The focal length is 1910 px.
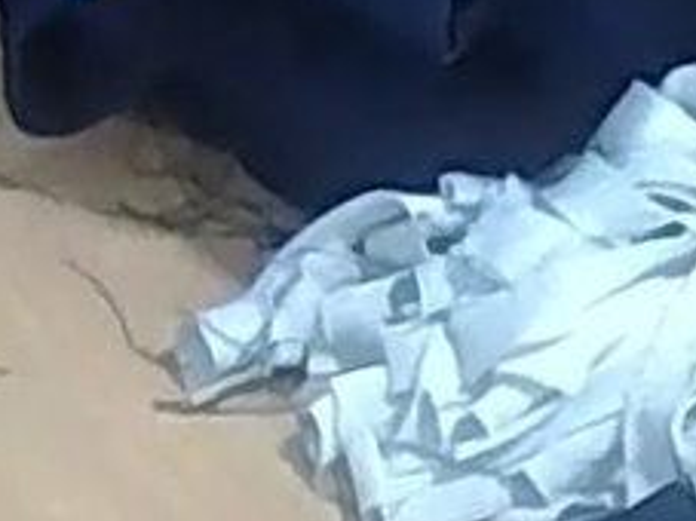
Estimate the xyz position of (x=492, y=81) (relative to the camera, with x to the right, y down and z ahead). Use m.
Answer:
(0.041, -0.051, 0.545)

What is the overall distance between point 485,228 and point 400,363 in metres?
0.044

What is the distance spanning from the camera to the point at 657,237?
0.511 m

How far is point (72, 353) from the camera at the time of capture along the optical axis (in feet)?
1.810

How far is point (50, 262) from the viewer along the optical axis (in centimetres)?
56.5

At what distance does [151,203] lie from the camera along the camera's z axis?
586mm

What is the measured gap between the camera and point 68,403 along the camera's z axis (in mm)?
545

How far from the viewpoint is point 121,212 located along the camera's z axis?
585mm

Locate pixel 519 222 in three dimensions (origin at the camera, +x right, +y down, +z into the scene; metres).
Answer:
(0.047, -0.010, 0.518)

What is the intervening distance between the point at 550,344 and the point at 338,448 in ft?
0.217

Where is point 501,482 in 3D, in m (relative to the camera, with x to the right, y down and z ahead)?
(0.041, 0.060, 0.515)

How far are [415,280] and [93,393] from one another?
96 mm

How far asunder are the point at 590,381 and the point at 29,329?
16.2cm

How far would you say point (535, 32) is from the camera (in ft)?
1.733

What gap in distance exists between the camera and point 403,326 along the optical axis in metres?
0.526

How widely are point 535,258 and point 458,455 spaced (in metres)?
0.057

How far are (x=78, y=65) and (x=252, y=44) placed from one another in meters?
0.052

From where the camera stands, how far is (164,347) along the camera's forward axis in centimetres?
55.4
